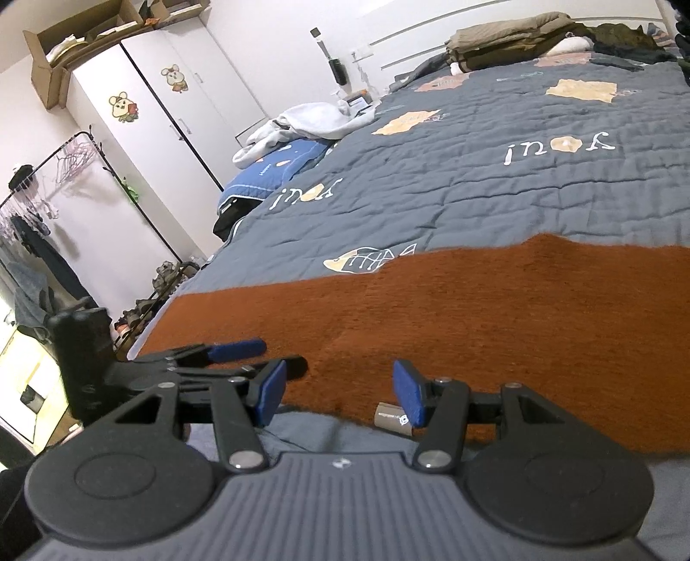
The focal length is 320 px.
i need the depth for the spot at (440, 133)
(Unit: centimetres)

That's 62.1 centimetres.

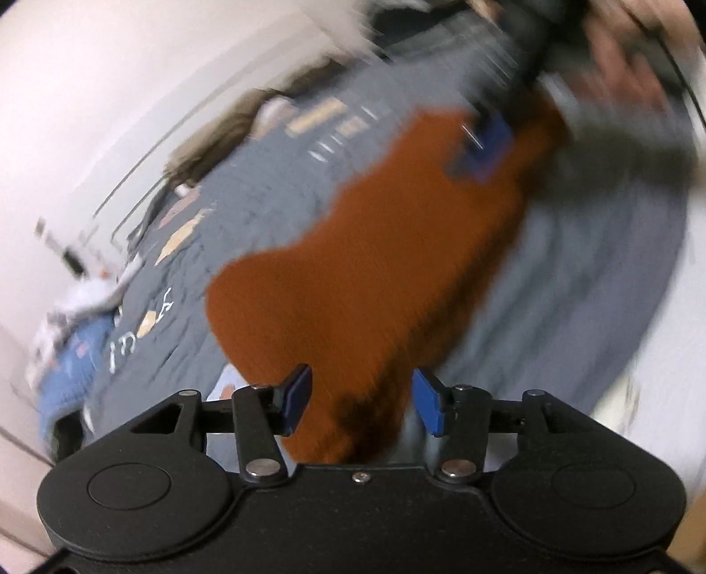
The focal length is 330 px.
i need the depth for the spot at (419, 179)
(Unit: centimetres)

That's 27.8 centimetres.

